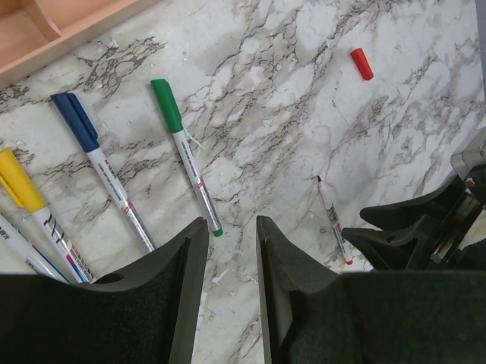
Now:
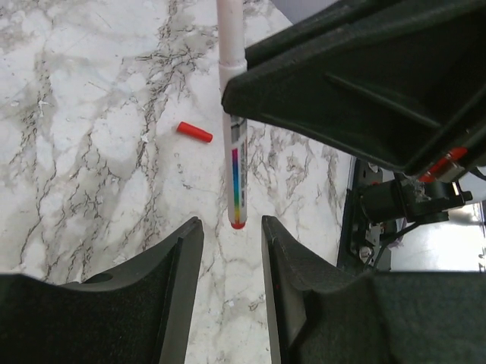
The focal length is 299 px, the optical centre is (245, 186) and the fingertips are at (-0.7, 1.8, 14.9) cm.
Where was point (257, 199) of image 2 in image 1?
[370, 152]
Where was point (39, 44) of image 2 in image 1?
out of view
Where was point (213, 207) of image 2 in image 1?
[340, 134]
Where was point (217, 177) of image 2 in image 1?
[355, 113]
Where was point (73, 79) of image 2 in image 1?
out of view
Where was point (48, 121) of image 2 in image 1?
out of view
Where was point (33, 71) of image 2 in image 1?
out of view
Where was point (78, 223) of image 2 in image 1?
[257, 74]
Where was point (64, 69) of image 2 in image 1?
out of view
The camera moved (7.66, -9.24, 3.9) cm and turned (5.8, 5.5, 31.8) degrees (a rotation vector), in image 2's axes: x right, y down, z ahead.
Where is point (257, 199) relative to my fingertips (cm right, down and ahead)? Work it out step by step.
Match in image 1: (370, 152)
Lens distortion: small
With the camera's turn undone = (370, 152) rotated by (-5.8, -5.5, -31.8) degrees = (311, 131)
Shift in y = 131 - 199 = -68 px
Pixels from centre = 131 - 186 = -55 px
Depth = (focal length * move down - pixels from centre * move ahead) / shift = (299 * (-9.24) - (-55) * 3.9) / (-68) = (-2762.76 - (-214.5)) / (-68) = -2548.26 / (-68) = 37.5 cm
Right of the camera = (x - centre x) * depth / focal length = (257 - 245) * 37.5 / 299 = 1.5 cm
Down from the camera = (y - centre y) * depth / focal length = (199 - 186) * 37.5 / 299 = 1.6 cm
Offset = (right, down, depth) - fingertips = (1.5, 1.6, 37.5) - (-0.7, 1.8, 14.9) = (2.2, -0.2, 22.6) cm
Between the fingers? no
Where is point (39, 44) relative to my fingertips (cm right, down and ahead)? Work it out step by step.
Match in image 1: out of view, so can't triangulate
Depth by eye ≈ 26.9 cm
Right of the camera ≈ -18.9 cm
Down from the camera ≈ -13.0 cm
Offset = (right, down, depth) - fingertips = (-18.9, -13.0, 26.9) - (-0.7, 1.8, 14.9) = (-18.2, -14.8, 12.0) cm
Between the fingers? no
